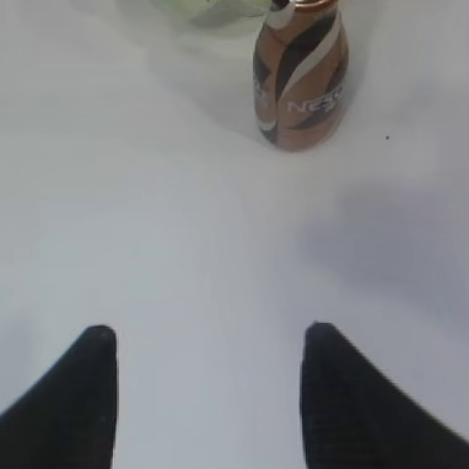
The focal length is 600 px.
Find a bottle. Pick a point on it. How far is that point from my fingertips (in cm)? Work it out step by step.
Where the fingertips would meet: pixel (208, 367), depth ~ 12.0 cm
Bottle: pixel (301, 53), depth ~ 32.6 cm
Forward = object depth - fingertip depth = 32.6 - 12.0 = 20.6 cm
Right of the fingertips ~ 5.4 cm
Down from the fingertips ~ -11.5 cm
Total distance = sqrt(forward**2 + right**2 + down**2) = sqrt(20.6**2 + 5.4**2 + (-11.5)**2) = 24.2 cm
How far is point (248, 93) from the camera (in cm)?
44.3
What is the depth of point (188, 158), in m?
0.429
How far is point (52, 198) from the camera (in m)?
0.430
